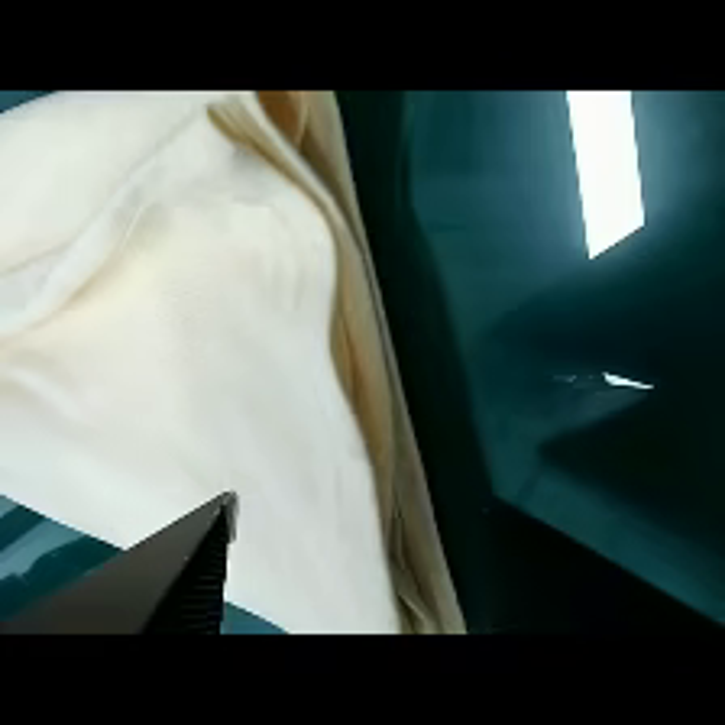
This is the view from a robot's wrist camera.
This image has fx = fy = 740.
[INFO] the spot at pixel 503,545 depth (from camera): 15.8 centimetres
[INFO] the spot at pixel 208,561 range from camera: 14.7 centimetres
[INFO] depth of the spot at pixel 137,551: 13.2 centimetres
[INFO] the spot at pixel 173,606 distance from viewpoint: 12.7 centimetres
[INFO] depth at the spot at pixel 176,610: 12.9 centimetres
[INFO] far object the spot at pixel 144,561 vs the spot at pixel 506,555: the spot at pixel 506,555
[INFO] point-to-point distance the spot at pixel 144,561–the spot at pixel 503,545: 7.6 centimetres
